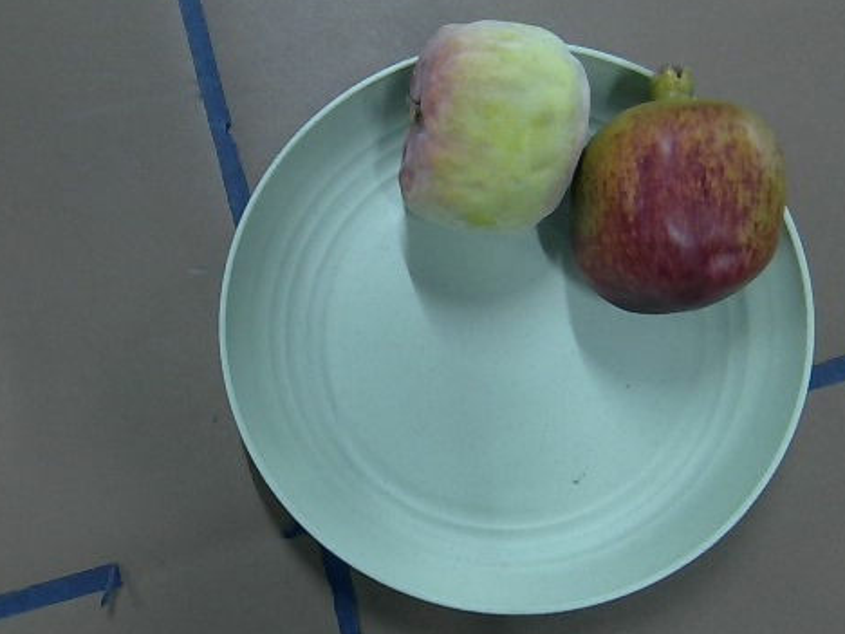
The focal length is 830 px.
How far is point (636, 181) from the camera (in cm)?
28.3
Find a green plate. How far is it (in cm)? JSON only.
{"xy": [502, 443], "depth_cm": 34.4}
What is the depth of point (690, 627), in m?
0.34
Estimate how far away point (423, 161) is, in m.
0.30
